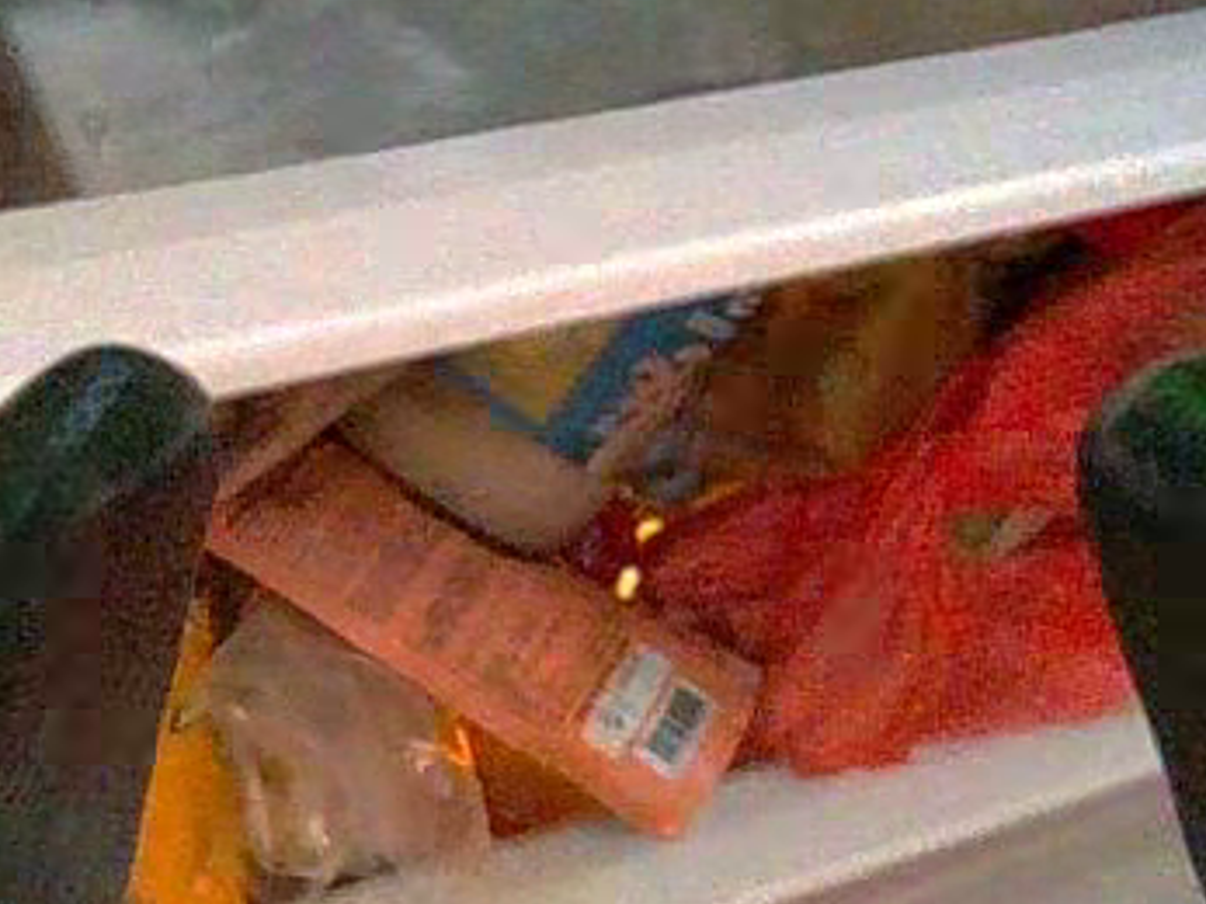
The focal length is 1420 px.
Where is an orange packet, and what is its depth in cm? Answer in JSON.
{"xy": [589, 686], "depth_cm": 35.0}
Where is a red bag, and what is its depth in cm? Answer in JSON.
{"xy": [912, 599], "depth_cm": 36.6}
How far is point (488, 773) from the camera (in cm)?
35.7
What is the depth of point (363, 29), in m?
0.26
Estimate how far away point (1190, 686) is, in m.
0.09
